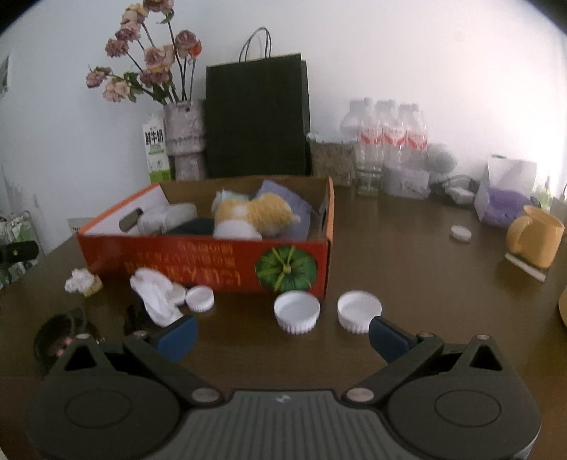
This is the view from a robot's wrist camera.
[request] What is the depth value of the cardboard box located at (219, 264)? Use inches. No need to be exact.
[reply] Approx. 10 inches.
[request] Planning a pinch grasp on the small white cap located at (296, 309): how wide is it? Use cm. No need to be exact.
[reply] Approx. 4 centimetres.
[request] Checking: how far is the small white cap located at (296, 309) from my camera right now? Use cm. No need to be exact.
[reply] Approx. 24 centimetres.
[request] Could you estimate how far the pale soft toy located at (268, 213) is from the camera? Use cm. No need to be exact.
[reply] Approx. 33 centimetres.
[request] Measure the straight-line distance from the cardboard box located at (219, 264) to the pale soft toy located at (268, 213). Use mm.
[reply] Approx. 106 millimetres.
